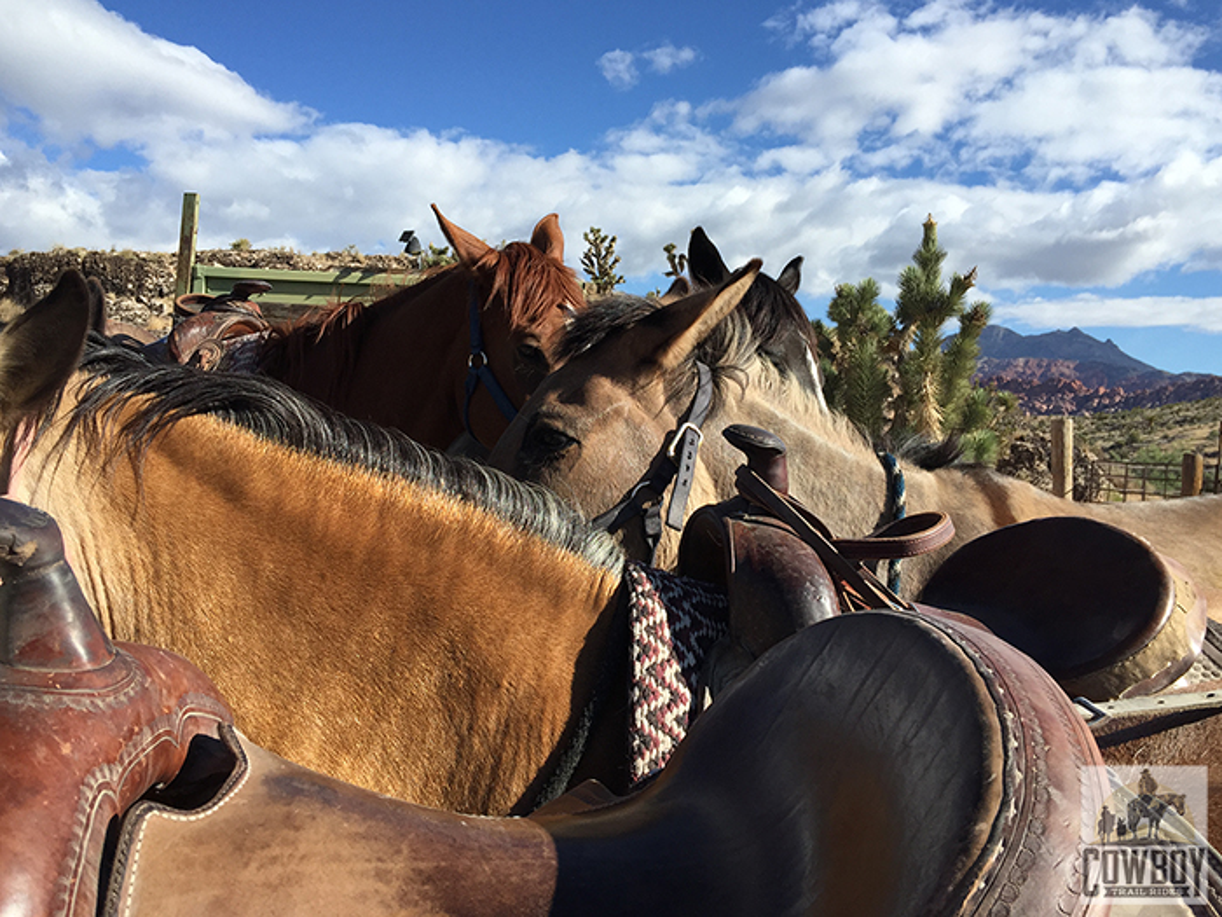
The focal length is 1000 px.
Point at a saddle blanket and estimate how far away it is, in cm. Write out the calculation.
Position in the image: (667, 657)
Opposite edges: (643, 779), (679, 577)
Size in the image = √((679 − 643)² + (779 − 577)²) = 205 px
True size ≈ 24.0 cm
Distance from the camera = focal length × true size ÷ size in the image = 1000 × 24.0 ÷ 205 = 117.1 cm
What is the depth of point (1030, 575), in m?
1.593
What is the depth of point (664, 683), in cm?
114.6
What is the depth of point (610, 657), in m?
1.193
